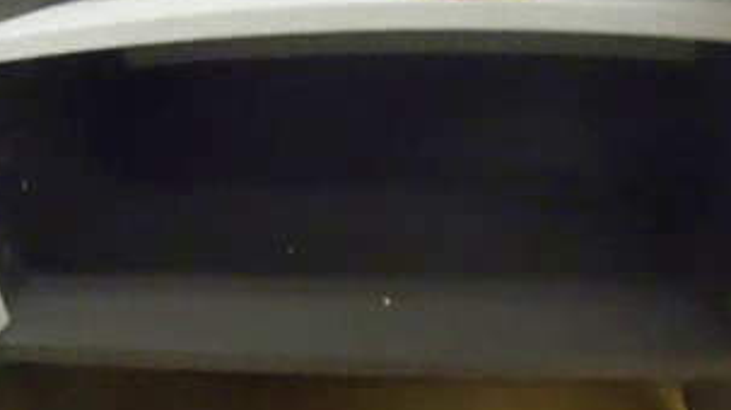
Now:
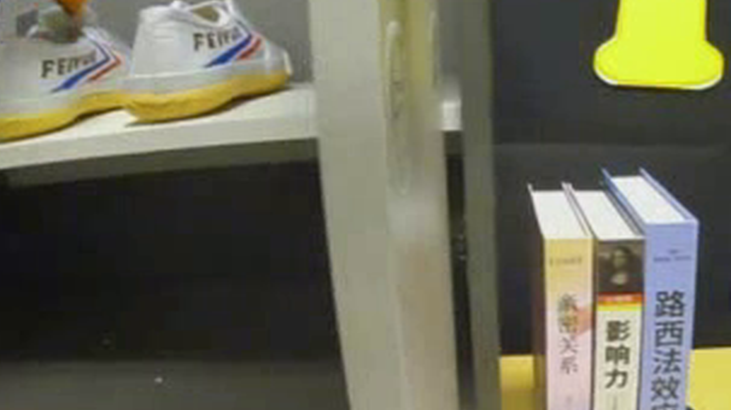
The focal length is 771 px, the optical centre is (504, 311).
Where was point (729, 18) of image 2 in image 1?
out of view
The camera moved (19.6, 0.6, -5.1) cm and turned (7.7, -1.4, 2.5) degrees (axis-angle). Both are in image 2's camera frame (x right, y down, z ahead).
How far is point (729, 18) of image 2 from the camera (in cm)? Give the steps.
In image 1: out of view, so can't triangulate
Depth by eye ≈ 81.2 cm
